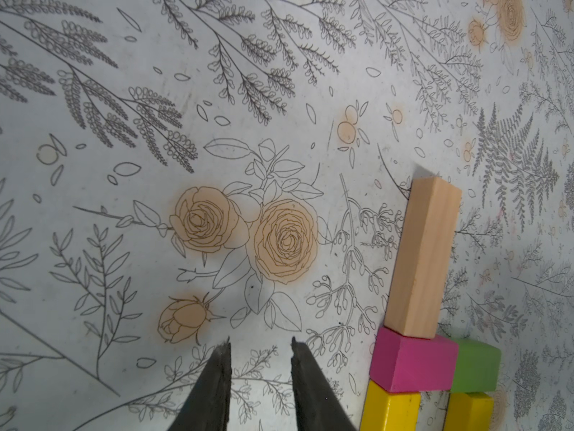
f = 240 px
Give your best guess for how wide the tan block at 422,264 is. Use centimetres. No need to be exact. 3 centimetres.
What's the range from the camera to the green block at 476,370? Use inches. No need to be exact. 7 inches.
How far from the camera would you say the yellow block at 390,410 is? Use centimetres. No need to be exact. 13 centimetres.
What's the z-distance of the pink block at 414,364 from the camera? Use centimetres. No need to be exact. 14 centimetres.
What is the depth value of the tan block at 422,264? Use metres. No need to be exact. 0.14 metres.
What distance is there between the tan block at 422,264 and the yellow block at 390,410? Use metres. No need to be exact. 0.08 metres.
